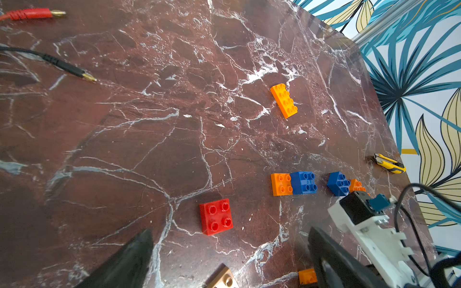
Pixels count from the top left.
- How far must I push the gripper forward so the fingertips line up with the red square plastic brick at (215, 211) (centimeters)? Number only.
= 6.7
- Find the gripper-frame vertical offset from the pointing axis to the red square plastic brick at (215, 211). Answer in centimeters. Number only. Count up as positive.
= -5.7
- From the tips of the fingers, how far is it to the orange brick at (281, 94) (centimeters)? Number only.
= 27.6
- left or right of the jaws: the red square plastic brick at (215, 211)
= left
